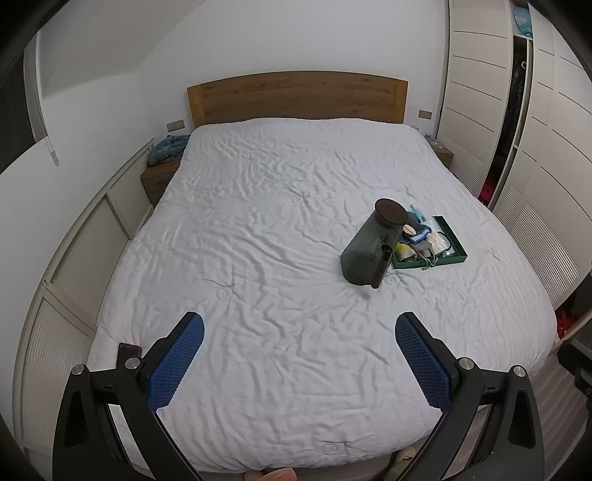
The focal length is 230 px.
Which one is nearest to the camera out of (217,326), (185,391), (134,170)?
(185,391)

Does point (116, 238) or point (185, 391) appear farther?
point (116, 238)

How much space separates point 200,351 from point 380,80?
2105 mm

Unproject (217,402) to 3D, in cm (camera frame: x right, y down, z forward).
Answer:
(-17.5, 33.0, 40.2)

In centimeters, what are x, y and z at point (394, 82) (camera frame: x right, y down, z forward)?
(82.2, -142.4, 140.6)

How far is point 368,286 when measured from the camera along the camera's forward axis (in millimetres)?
609

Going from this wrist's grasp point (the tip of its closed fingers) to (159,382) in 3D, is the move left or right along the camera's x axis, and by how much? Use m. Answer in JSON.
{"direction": "left", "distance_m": 0.053}

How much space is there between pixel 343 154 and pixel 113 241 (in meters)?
1.603

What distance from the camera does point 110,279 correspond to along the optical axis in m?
1.152

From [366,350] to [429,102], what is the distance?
2.269m

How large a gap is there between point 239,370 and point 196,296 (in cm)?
24.4

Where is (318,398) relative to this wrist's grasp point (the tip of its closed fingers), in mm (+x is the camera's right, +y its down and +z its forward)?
(45, 276, 283)

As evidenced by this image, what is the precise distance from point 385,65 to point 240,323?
6.911ft

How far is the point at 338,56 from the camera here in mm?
1298

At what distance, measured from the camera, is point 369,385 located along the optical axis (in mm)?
424

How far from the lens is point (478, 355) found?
429 millimetres

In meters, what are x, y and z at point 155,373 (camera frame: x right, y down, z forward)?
(-0.053, 0.046, 0.066)

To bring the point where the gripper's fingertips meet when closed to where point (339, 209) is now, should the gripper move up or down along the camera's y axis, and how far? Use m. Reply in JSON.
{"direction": "up", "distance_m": 0.190}

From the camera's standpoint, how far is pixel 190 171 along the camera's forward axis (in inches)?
43.91

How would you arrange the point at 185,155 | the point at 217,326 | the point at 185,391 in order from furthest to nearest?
the point at 185,155, the point at 217,326, the point at 185,391

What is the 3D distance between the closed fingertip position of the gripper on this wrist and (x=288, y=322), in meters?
0.432

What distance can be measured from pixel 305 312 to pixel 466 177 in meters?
1.949

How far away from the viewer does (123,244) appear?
1.340 m

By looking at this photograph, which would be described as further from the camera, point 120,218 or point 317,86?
point 317,86

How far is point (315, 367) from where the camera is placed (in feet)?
1.515

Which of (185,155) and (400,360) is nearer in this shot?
(400,360)

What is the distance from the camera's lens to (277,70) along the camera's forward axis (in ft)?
4.480
